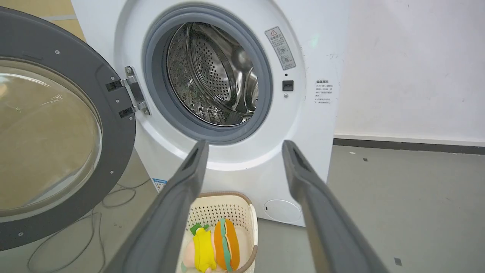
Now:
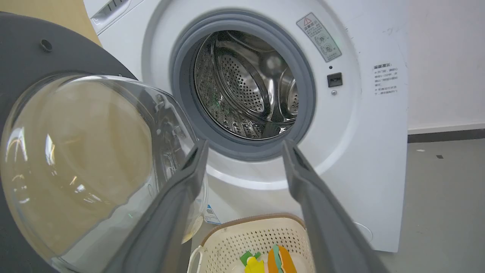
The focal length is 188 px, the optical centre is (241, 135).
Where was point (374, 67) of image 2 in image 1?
[316, 81]
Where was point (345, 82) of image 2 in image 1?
[295, 88]
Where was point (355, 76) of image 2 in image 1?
[302, 85]
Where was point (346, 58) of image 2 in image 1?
[298, 70]
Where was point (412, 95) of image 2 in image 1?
[354, 107]
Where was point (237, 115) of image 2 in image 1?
[204, 100]
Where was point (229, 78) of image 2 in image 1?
[201, 63]
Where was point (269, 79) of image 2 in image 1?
[239, 72]
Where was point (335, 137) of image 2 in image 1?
[282, 132]
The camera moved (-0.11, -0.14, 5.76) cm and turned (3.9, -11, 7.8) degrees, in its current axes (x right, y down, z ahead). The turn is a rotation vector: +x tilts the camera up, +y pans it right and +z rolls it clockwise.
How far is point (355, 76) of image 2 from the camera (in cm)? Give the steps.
Match in image 1: (302, 85)
Lens distortion: small
With the camera's turn undone = (302, 85) rotated by (-3.9, 11, -7.8) degrees = (336, 84)
Disparity in x = 336 − 355 = -19 px
Pixels from centre = 336 − 241 = 95 px
Depth = (focal length × move right − pixels from centre × move ahead) ÷ disparity = (188 × (-0.11) − 95 × 5.76) ÷ (-19) = (-20.68 − 547.2) ÷ (-19) = -567.88 ÷ (-19) = 29.9 cm
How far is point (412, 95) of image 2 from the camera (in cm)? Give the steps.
Match in image 1: (354, 107)
Lens distortion: too large to triangulate
Depth ≈ 68.4 cm
